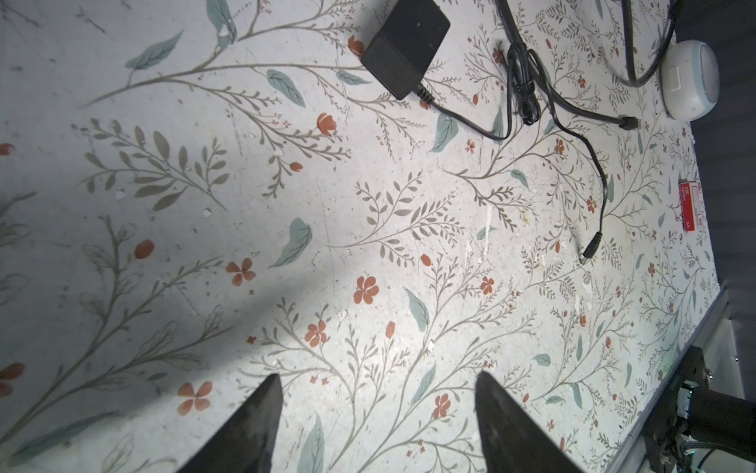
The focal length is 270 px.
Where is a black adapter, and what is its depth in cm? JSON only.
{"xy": [403, 48], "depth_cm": 15.0}
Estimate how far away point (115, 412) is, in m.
0.107
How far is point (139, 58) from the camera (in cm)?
11.5
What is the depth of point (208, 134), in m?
0.126
